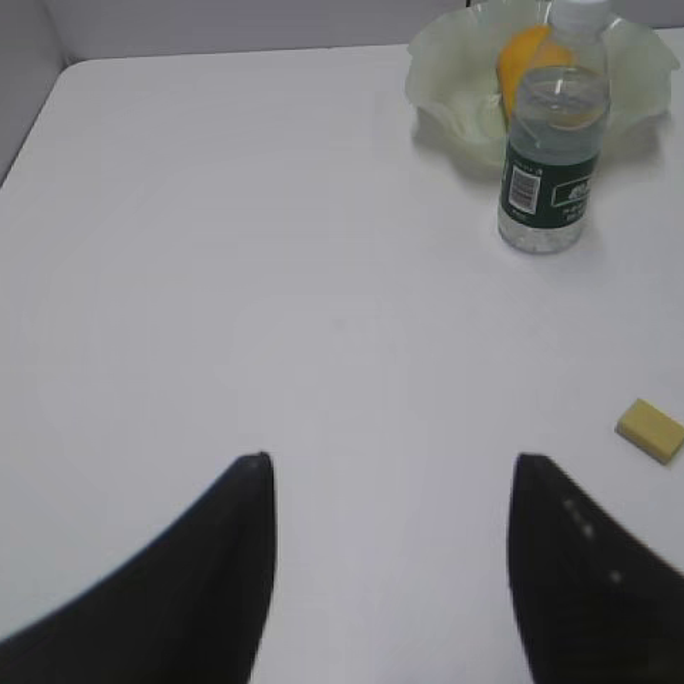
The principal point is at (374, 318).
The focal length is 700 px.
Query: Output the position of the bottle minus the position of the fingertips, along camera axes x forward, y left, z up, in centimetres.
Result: (29.3, -10.6, 15.4)
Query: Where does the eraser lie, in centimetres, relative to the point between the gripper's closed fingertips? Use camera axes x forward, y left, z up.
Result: (26.5, -14.5, -2.4)
